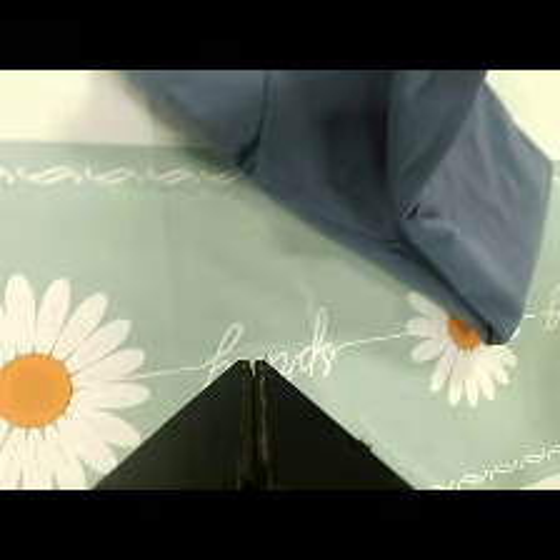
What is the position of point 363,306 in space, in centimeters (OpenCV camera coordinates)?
(7.0, 1.1, 41.1)

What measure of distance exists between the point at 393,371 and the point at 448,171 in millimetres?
157

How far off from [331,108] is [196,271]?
5.71 inches

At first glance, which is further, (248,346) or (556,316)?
(556,316)

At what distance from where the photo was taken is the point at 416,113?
354 millimetres

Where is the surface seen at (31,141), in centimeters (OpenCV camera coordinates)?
(-12.1, -7.9, 31.7)

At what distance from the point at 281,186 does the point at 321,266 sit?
59 millimetres

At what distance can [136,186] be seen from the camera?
342 mm

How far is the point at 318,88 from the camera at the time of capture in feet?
1.297

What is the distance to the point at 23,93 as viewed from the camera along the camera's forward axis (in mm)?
318

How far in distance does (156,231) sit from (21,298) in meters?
0.083

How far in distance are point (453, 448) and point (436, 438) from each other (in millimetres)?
19

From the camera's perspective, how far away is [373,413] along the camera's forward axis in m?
0.405

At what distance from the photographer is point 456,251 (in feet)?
1.369

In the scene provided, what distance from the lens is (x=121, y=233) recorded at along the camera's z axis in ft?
1.101

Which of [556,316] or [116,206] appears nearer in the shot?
[116,206]

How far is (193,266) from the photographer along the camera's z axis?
354 mm

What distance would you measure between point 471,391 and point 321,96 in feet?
0.795

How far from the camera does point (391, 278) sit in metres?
0.425

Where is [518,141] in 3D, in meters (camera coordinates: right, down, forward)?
(0.215, -0.124, 0.501)
